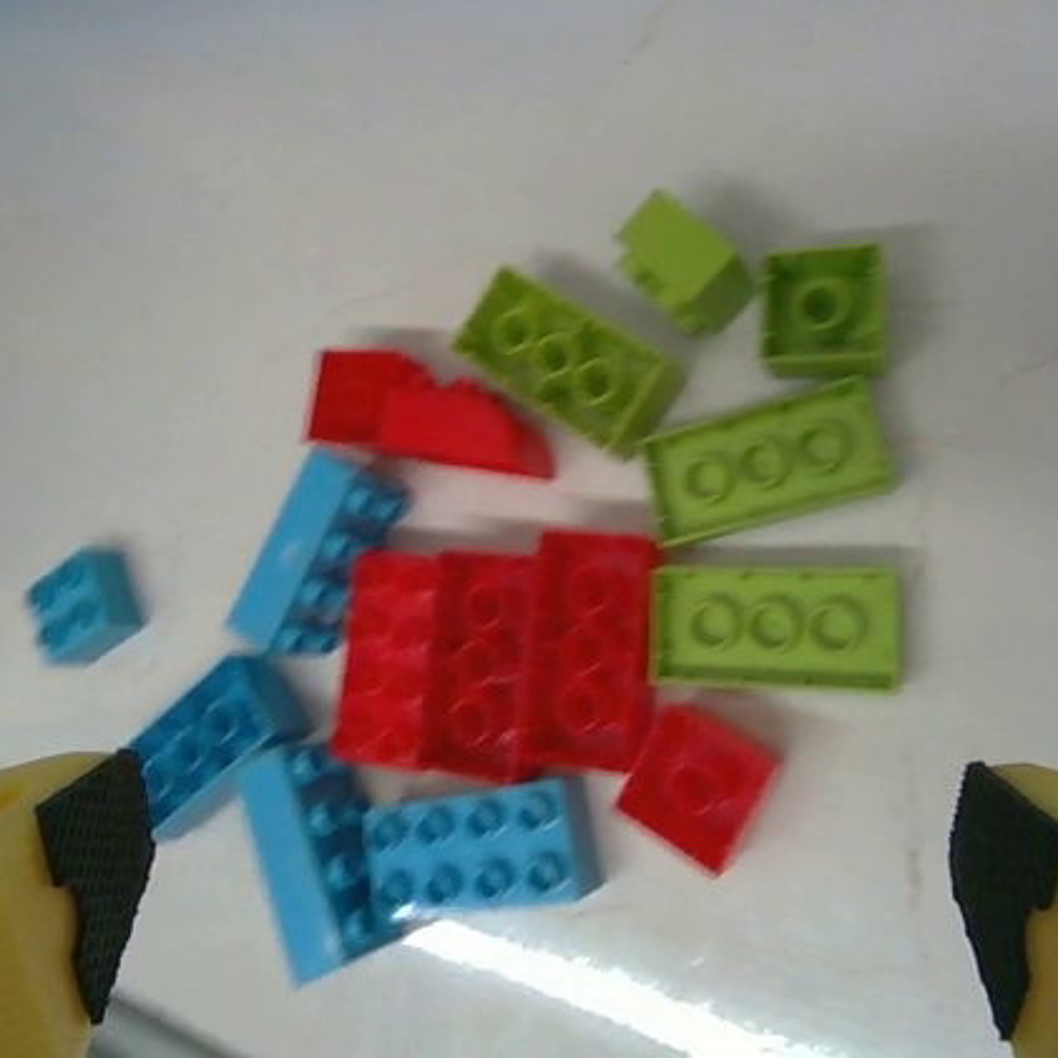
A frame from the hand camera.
For a robot that picked up one of the lime-green bricks, which way would it carry it to reach the wide red plate @ (493, 657), left or right in the frame?
Answer:
Left
Is the width of one of the lime-green bricks small enough for fingers that open to 13 millimeters?
Answer:
No
